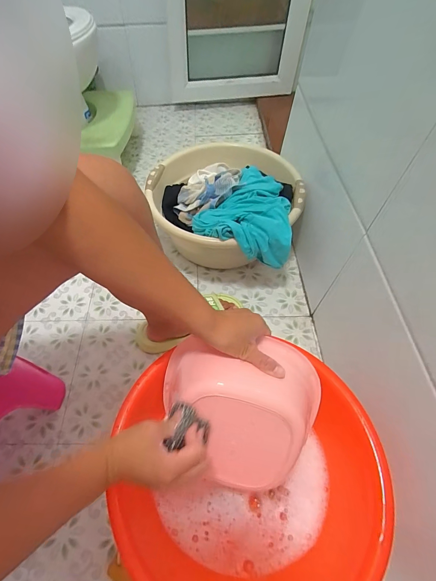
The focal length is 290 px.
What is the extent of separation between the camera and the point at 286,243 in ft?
2.255

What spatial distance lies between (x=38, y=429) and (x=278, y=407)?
0.551m

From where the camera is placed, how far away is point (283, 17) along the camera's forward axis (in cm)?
116.3

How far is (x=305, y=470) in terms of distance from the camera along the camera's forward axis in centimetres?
46.5

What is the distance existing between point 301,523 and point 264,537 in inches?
2.31

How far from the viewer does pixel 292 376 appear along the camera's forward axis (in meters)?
0.391

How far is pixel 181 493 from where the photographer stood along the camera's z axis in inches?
17.36

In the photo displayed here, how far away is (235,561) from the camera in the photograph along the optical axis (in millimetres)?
405

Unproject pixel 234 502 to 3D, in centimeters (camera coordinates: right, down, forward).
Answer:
(2.4, 33.1, 44.3)

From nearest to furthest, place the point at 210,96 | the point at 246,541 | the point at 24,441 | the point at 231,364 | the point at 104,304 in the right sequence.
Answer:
the point at 231,364 → the point at 246,541 → the point at 24,441 → the point at 104,304 → the point at 210,96

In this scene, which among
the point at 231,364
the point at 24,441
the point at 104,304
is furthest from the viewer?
the point at 104,304

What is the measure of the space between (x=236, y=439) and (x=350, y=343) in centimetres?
51.1

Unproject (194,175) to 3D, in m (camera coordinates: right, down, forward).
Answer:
(-0.079, -0.363, 0.933)

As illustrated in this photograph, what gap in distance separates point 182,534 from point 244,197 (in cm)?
69.6

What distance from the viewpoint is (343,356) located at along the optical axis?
0.772 m

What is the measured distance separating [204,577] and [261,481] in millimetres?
147

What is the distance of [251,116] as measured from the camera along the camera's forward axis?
1.343 metres

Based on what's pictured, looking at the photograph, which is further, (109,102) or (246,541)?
(109,102)

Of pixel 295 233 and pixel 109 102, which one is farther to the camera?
pixel 109 102

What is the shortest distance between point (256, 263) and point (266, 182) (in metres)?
0.219

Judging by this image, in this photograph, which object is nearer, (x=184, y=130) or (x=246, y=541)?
(x=246, y=541)

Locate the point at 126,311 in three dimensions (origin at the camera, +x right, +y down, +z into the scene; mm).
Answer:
(-253, 58, 773)

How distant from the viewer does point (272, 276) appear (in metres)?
0.851
